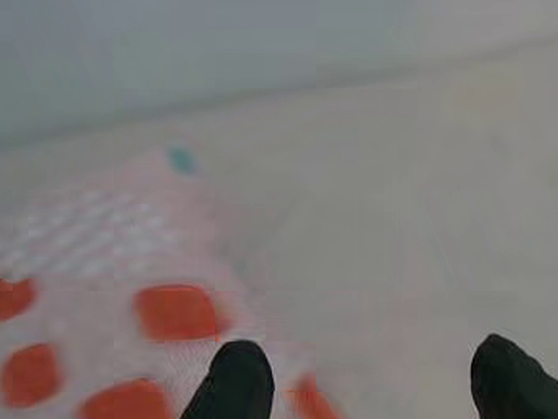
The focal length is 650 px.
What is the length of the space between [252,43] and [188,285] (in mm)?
565

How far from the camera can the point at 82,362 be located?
0.366 meters

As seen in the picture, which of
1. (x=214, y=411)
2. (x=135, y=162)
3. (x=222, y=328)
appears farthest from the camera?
(x=135, y=162)

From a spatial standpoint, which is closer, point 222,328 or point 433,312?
point 222,328

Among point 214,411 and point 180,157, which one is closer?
point 214,411

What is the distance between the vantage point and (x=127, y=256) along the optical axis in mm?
446

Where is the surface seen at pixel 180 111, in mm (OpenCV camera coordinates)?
(-135, -136, 924)

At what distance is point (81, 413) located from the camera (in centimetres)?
33.8

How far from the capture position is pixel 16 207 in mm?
499

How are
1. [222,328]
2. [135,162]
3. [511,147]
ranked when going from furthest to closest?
[511,147]
[135,162]
[222,328]

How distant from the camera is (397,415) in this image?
49.5 cm

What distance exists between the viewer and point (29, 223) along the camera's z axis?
0.480 m

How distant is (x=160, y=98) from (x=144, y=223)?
46.1 cm

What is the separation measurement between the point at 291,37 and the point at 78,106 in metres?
0.307

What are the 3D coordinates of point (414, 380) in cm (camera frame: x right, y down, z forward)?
(11.4, 14.3, 52.3)

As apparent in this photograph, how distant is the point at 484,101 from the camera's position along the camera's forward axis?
0.919 m

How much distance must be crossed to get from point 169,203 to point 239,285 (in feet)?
0.332

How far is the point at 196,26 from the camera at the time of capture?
883 millimetres

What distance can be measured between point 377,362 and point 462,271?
0.507 feet

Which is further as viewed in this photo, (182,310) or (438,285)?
(438,285)

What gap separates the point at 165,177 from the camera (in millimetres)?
558

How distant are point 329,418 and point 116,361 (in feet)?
0.428

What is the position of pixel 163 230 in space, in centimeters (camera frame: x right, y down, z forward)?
(-8.4, 1.6, 47.9)
